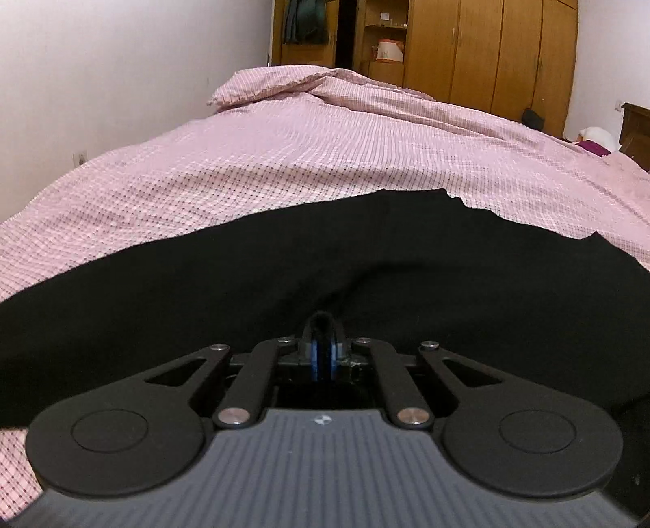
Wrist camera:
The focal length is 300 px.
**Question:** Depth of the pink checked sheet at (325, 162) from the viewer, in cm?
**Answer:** 35.0 centimeters

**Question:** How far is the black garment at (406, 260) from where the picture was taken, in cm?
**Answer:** 21.5 centimeters

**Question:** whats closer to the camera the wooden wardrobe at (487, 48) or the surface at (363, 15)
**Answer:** the wooden wardrobe at (487, 48)

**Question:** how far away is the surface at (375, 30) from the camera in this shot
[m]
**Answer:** 2.364 meters

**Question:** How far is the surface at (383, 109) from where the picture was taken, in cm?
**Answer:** 79.0 centimeters

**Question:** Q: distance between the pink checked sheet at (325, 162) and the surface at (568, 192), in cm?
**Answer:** 46.4 centimeters

